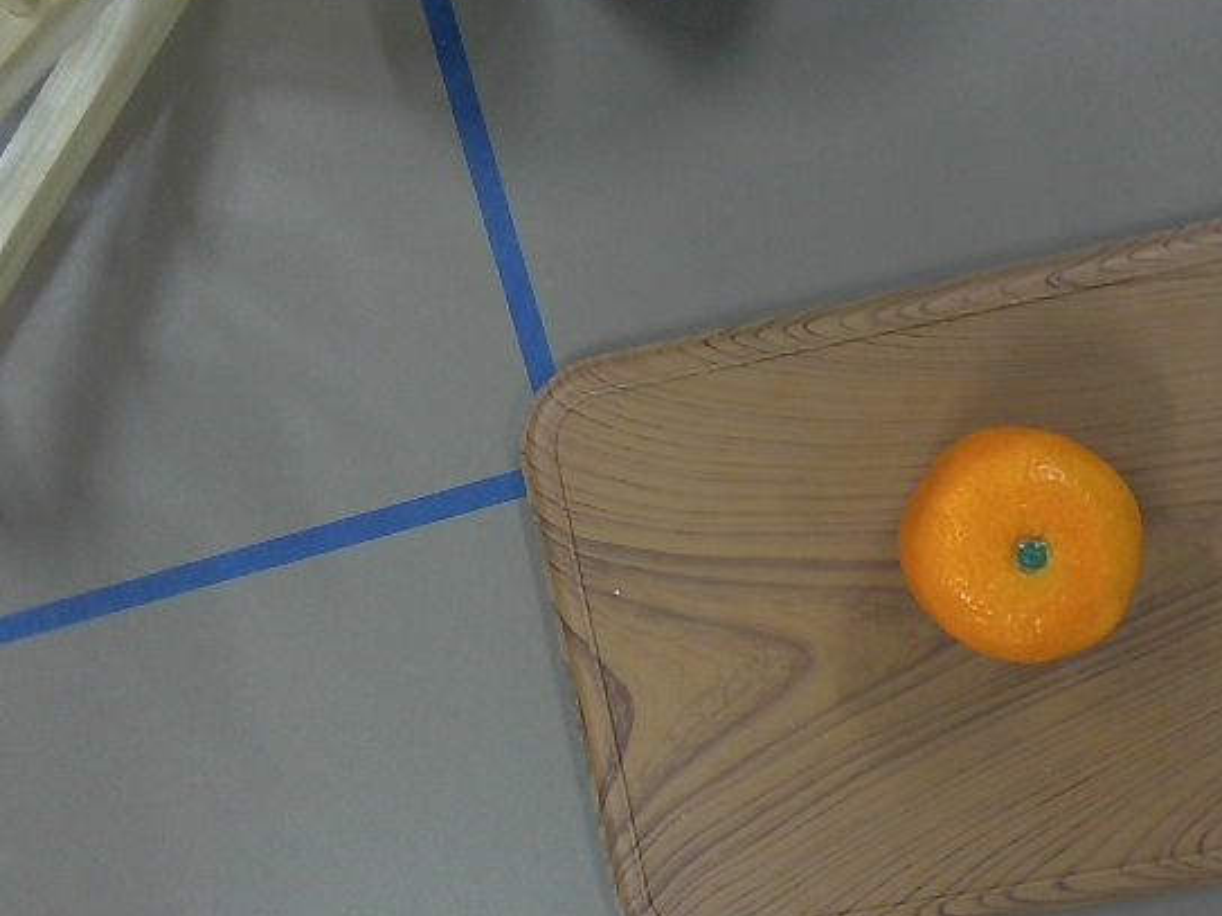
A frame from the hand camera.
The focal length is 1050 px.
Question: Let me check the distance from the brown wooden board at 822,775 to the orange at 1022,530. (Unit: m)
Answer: 0.116

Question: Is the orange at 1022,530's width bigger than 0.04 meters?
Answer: yes

